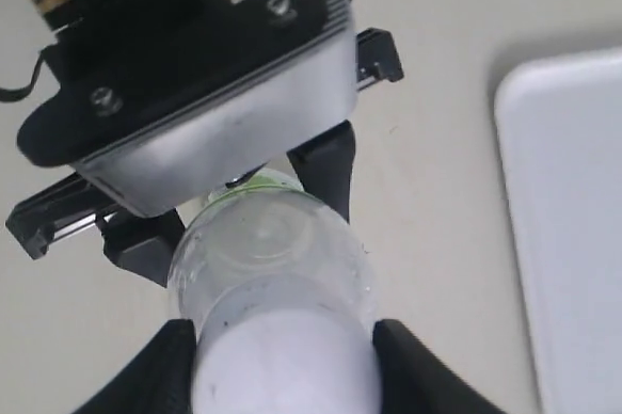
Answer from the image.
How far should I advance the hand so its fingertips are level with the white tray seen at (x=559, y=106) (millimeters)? 264 millimetres.
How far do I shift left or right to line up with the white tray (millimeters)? Right 193 millimetres.
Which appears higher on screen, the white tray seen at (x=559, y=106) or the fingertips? The white tray seen at (x=559, y=106).
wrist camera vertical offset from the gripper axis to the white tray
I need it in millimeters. Up 15 millimetres.
